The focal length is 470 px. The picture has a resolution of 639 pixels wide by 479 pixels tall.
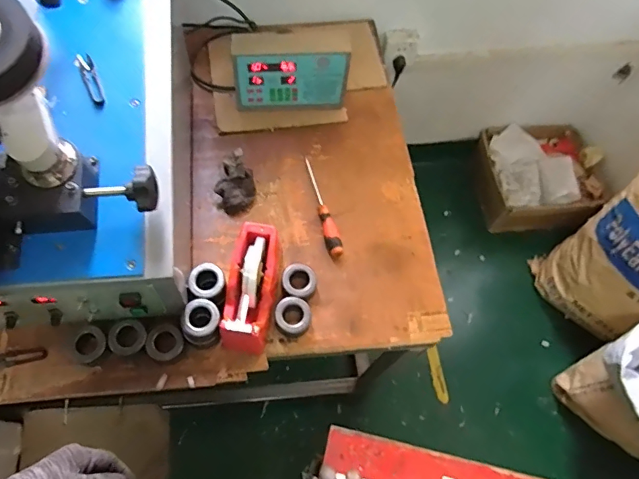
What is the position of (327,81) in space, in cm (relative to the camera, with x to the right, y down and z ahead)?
(1.4, -31.7, 94.7)

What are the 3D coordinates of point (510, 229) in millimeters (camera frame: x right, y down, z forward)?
(620, -32, 1594)

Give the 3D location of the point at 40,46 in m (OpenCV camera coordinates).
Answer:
(-0.311, -0.216, 0.497)

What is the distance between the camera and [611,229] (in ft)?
4.16

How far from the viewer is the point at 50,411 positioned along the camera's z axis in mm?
1215

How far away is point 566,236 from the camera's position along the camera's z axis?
1.54 meters

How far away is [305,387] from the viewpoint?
1.36 metres

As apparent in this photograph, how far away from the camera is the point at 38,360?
0.74 meters

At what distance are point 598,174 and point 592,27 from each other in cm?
44.9

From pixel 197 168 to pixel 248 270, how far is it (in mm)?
312

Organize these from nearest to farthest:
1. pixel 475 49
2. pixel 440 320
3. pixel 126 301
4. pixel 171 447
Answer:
pixel 126 301, pixel 440 320, pixel 171 447, pixel 475 49

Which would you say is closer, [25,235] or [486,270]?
[25,235]

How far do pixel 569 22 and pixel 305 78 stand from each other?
845mm

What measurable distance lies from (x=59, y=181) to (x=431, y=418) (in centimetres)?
118.6

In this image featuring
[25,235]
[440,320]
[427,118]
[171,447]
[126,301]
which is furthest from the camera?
[427,118]

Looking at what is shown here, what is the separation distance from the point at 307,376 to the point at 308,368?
0.02 meters

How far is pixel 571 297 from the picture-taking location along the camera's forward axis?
1422 mm

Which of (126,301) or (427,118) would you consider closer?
(126,301)

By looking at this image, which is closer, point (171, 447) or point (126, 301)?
point (126, 301)

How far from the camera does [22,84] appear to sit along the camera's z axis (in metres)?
0.50

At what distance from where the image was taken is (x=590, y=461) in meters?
1.32

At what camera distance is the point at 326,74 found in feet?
3.03

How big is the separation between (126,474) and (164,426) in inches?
32.66
